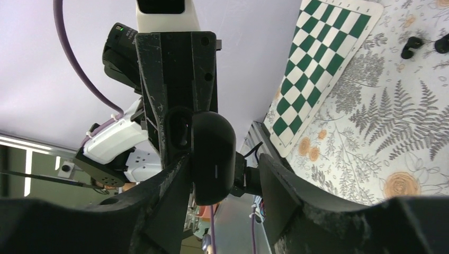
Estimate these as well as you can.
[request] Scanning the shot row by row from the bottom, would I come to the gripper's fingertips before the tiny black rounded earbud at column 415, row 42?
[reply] Yes.
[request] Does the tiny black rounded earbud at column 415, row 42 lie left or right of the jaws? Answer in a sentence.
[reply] I'd say right.
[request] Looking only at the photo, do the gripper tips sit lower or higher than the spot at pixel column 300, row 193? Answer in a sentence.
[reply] The gripper tips are higher in the photo.
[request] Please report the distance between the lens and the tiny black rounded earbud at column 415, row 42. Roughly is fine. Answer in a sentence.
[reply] It's 28 centimetres away.
